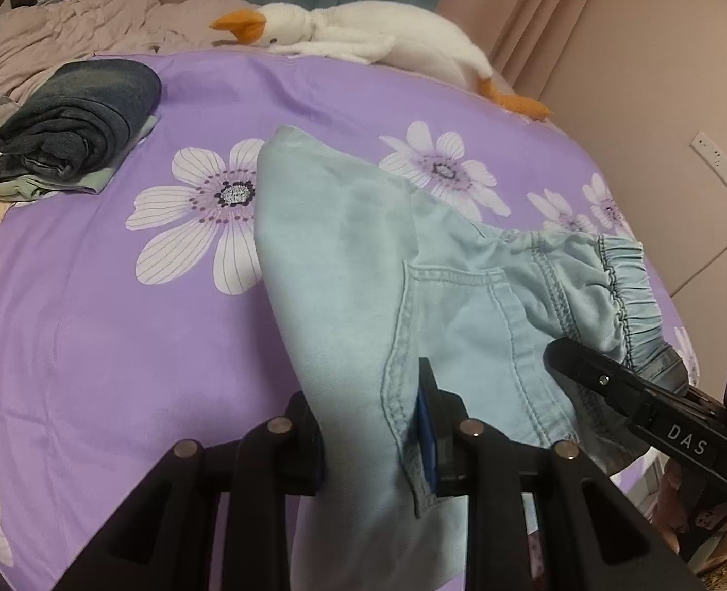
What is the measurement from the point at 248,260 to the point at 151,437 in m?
0.171

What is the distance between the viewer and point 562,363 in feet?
0.454

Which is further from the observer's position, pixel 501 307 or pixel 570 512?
pixel 501 307

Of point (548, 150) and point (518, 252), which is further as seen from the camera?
point (548, 150)

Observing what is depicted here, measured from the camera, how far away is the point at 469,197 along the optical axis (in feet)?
1.461

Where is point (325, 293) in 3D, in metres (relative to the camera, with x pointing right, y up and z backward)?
(-0.012, 0.001, -0.102)

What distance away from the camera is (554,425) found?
0.131m

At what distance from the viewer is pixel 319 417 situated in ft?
0.294

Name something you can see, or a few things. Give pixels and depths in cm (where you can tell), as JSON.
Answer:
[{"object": "white plush goose", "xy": [369, 38], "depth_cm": 53.4}, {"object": "gathered elastic waistband", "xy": [632, 280], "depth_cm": 12.9}, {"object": "purple flowered bedspread", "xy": [96, 322]}, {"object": "stitched back pocket", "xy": [457, 322], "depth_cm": 14.6}]

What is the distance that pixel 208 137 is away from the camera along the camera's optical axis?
363mm

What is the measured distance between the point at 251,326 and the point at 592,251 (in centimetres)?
24.0

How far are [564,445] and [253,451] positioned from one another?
0.081 metres

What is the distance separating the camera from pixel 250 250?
0.277 m

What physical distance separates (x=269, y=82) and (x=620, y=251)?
0.517 m

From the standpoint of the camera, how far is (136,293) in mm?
216

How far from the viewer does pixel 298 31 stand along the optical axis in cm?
54.9

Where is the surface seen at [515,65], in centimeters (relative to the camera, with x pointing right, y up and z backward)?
(73.9, 114.2, -112.3)

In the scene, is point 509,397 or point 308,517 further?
point 509,397
